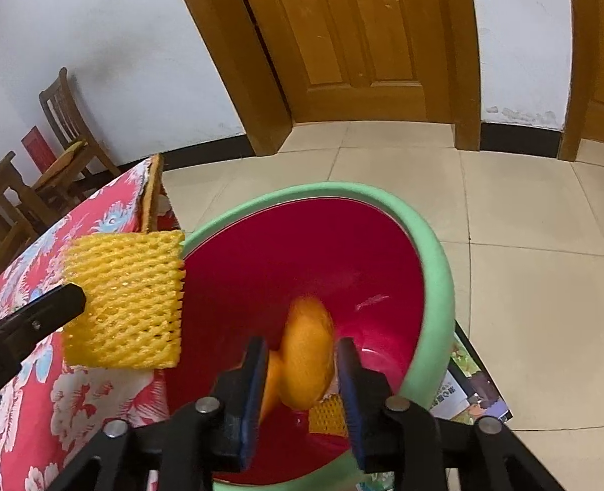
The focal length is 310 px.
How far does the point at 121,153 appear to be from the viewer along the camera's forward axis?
1.656m

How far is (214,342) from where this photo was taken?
292 mm

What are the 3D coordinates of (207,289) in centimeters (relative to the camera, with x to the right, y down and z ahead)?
(-9.4, 4.3, 29.5)

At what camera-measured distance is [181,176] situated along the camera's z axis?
5.125ft

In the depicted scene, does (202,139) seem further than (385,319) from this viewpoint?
Yes

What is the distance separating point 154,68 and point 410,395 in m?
1.551

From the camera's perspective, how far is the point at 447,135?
3.706 feet

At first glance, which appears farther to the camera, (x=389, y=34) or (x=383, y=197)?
(x=389, y=34)

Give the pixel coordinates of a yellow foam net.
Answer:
(125, 307)

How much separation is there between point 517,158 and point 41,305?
131.3cm

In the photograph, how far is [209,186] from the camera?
1.391 meters

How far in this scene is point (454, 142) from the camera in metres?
1.077

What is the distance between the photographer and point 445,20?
0.823m

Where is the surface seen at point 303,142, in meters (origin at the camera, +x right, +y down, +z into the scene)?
(0.008, -0.475, 1.375)

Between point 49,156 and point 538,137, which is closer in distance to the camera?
point 538,137

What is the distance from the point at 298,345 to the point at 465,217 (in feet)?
2.910

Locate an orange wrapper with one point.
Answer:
(308, 352)

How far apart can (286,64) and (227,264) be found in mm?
1288

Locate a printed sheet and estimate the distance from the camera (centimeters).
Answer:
(471,382), 32.3 centimeters

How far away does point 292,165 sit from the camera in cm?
127.9
